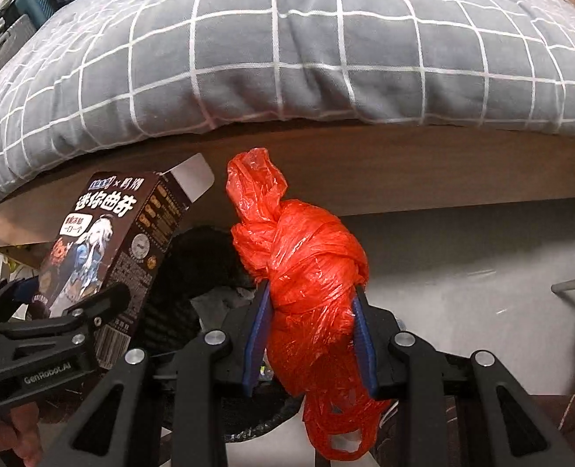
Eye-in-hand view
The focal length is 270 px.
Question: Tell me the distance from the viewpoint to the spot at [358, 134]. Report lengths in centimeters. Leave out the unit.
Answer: 19.7

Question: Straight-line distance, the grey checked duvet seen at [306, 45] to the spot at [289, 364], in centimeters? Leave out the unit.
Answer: 16.1

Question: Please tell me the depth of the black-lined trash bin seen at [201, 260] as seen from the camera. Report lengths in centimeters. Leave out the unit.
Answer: 39.2

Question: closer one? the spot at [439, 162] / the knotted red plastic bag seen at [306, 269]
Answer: knotted red plastic bag seen at [306, 269]

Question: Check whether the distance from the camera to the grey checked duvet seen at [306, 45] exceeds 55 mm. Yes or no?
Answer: Yes.

